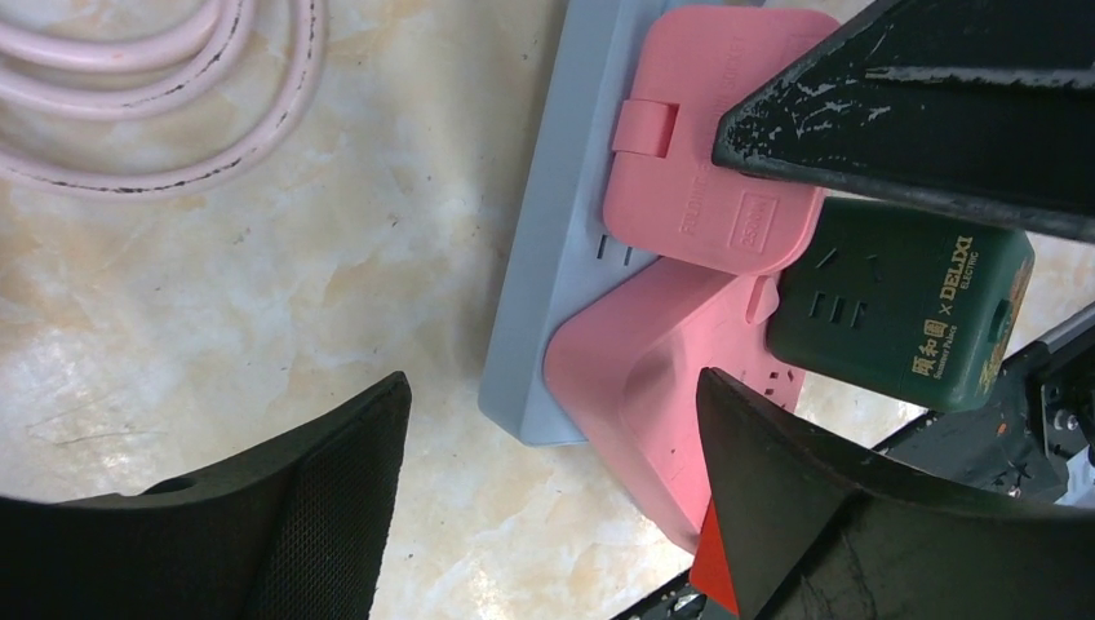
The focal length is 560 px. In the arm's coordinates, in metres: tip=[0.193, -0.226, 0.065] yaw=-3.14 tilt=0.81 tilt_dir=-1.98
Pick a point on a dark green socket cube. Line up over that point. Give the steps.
Dark green socket cube: at (904, 311)
Going straight down, the gripper lands at: (531, 366)
Offset right in the picture ≈ 0.097 m
Offset up in the picture ≈ 0.018 m
Picture right, in the arm's axes = (cos(yaw), sin(yaw)) = (cos(-3.14), sin(-3.14)) = (-1.000, -0.002)
Picture up, in the arm's axes = (-sin(yaw), cos(yaw)) = (0.002, -1.000)
Move = offset right × picture right + offset up × picture up = 0.097 × (-1.000, -0.002) + 0.018 × (0.002, -1.000) = (-0.097, -0.018) m
Target = tip + move = (0.193, -0.226) + (-0.097, -0.018) = (0.096, -0.244) m
Distance to move = √((-0.097)² + (-0.018)²) = 0.099 m
Already lined up (within 0.02 m)? 0.099 ≥ 0.02, so no
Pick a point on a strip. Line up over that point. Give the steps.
Strip: at (555, 258)
Going straight down, the gripper lands at: (531, 366)
Offset right in the picture ≈ 0.007 m
Offset up in the picture ≈ 0.032 m
Picture right, in the arm's axes = (cos(yaw), sin(yaw)) = (cos(-3.14), sin(-3.14)) = (-1.000, -0.002)
Picture up, in the arm's axes = (-sin(yaw), cos(yaw)) = (0.002, -1.000)
Move = offset right × picture right + offset up × picture up = 0.007 × (-1.000, -0.002) + 0.032 × (0.002, -1.000) = (-0.007, -0.032) m
Target = tip + move = (0.193, -0.226) + (-0.007, -0.032) = (0.186, -0.258) m
Distance to move = √((-0.007)² + (-0.032)²) = 0.033 m
Already lined up (within 0.02 m)? 0.033 ≥ 0.02, so no
